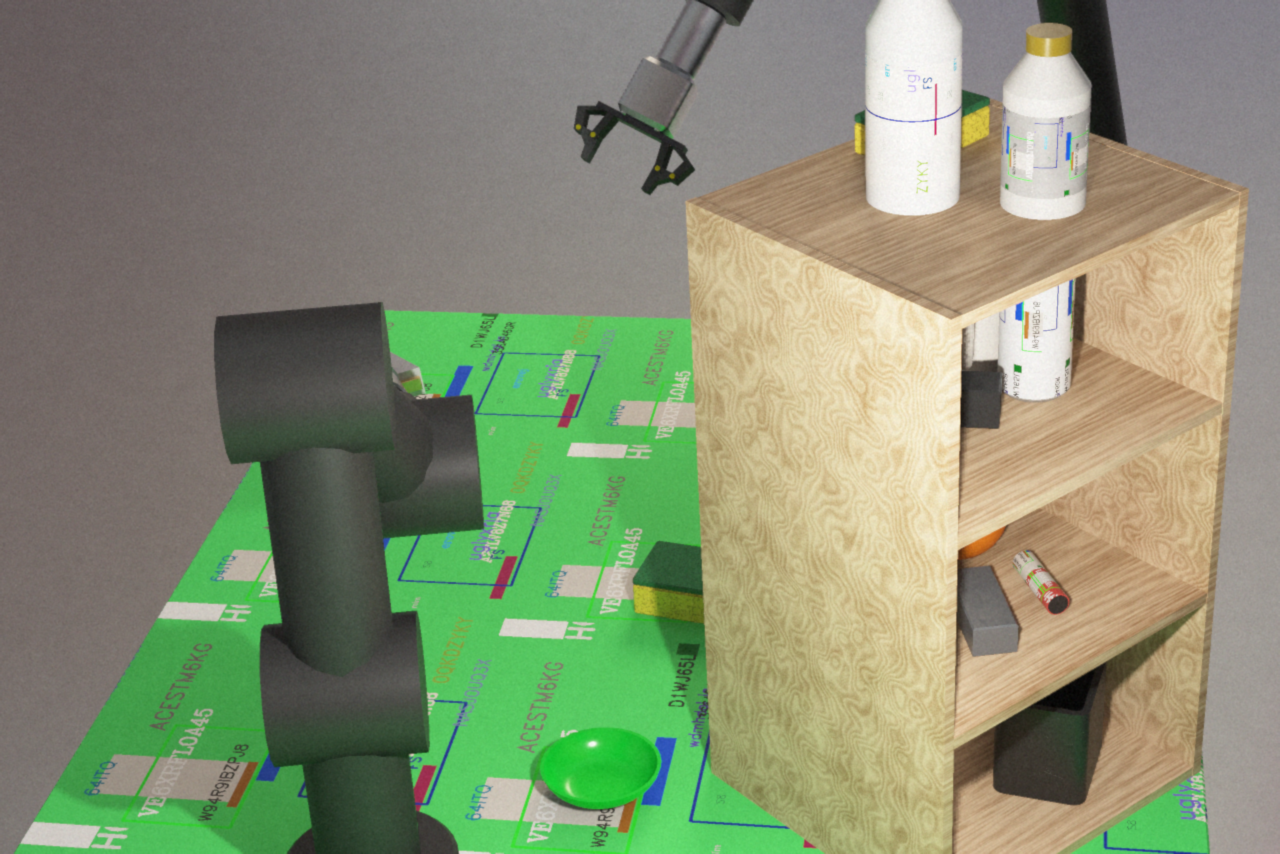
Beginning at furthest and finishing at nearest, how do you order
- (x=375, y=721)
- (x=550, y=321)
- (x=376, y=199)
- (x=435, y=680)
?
(x=376, y=199) > (x=550, y=321) > (x=435, y=680) > (x=375, y=721)

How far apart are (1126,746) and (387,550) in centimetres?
72.6

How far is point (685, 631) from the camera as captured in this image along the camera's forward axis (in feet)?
6.699

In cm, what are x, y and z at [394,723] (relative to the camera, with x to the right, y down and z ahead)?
(-17.2, 20.8, 161.8)

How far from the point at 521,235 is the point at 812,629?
3306mm

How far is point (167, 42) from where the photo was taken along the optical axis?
6.114 metres

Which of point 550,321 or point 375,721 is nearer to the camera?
point 375,721

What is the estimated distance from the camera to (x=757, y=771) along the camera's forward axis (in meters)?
1.806

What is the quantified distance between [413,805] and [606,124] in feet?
2.127

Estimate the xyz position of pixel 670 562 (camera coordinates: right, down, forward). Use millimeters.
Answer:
(27, 122, 2074)

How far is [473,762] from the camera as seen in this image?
6.206 ft

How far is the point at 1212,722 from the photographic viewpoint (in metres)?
3.311

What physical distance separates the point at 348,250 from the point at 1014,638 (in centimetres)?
337.4

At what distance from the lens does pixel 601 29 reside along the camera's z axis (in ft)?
19.779

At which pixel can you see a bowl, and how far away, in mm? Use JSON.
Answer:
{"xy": [600, 767], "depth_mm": 1871}

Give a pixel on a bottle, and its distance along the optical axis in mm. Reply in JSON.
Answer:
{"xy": [1045, 128], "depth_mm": 1530}

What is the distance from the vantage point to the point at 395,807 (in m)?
1.682

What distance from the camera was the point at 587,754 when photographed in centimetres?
187.9

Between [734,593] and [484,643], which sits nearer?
[734,593]
